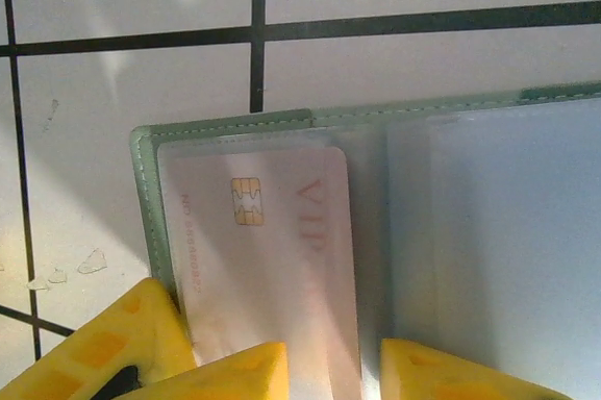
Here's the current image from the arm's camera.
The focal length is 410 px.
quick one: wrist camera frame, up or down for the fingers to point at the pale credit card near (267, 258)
up

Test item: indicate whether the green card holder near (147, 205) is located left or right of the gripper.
left

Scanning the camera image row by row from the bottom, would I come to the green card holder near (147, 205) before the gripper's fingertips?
no

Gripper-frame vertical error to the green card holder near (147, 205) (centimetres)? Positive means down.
-1.8

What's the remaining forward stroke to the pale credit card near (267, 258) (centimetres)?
1.5

